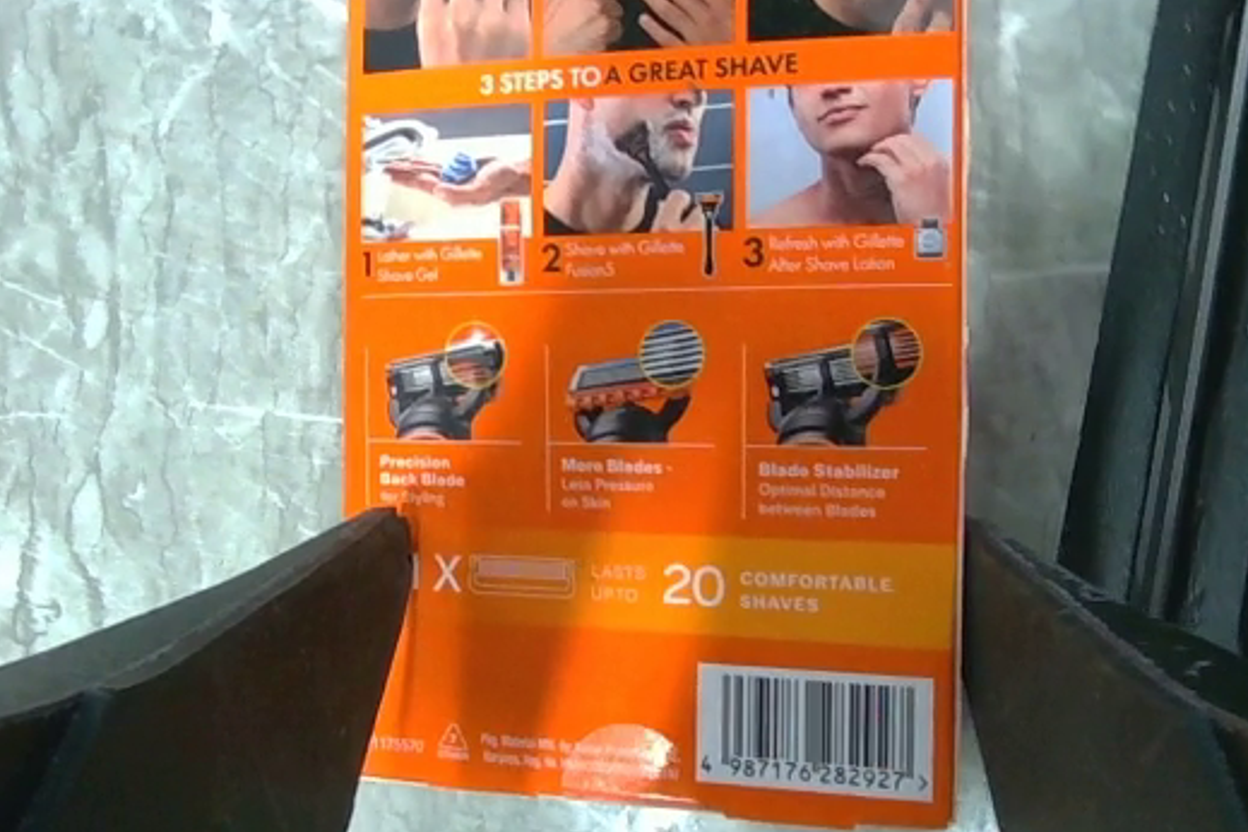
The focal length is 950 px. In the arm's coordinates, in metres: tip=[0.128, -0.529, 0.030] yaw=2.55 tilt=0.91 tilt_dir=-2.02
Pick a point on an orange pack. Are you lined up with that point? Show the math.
Orange pack: at (660, 145)
Going straight down, the gripper lands at: (680, 533)
Error right in the image ≈ -0.001 m
Error up in the image ≈ 0.059 m
Image right, in the arm's axes = (cos(yaw), sin(yaw)) = (cos(2.55), sin(2.55)) = (-0.830, 0.558)
Image up, in the arm's axes = (-sin(yaw), cos(yaw)) = (-0.558, -0.830)
Move = error right × image right + error up × image up = -0.001 × (-0.830, 0.558) + 0.059 × (-0.558, -0.830) = (-0.032, -0.050) m
Goal = tip + move = (0.128, -0.529) + (-0.032, -0.050) = (0.096, -0.579) m
Length of the move = √((-0.032)² + (-0.050)²) = 0.059 m
Lined up (within 0.02 m)? 0.059 ≥ 0.02, so no
